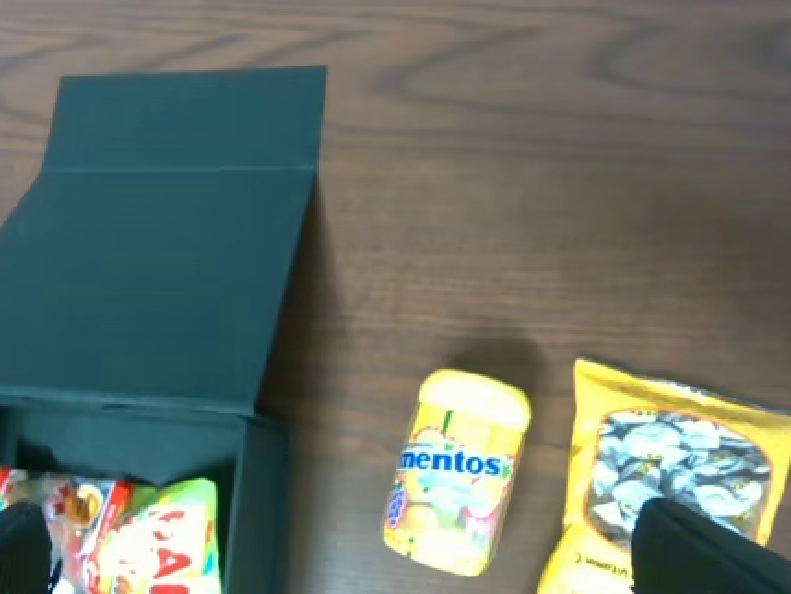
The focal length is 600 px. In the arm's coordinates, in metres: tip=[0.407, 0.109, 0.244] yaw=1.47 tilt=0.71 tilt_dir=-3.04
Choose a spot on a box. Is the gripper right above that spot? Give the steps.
Box: pixel (89, 358)
Where the gripper would land: (404, 509)
Offset right in the picture ≈ -0.159 m
Offset up in the picture ≈ 0.072 m
Picture right, in the arm's axes = (cos(yaw), sin(yaw)) = (cos(1.47), sin(1.47)) = (0.101, 0.995)
Picture up, in the arm's axes = (-sin(yaw), cos(yaw)) = (-0.995, 0.101)
Move = offset right * picture right + offset up * picture up = -0.159 * (0.101, 0.995) + 0.072 * (-0.995, 0.101) = (-0.088, -0.151) m
Target = tip + move = (0.407, 0.109) + (-0.088, -0.151) = (0.319, -0.042) m
Length of the move = sqrt((-0.088)^2 + (-0.151)^2) = 0.175 m
Lined up (within 0.02 m)? 0.175 >= 0.02, so no
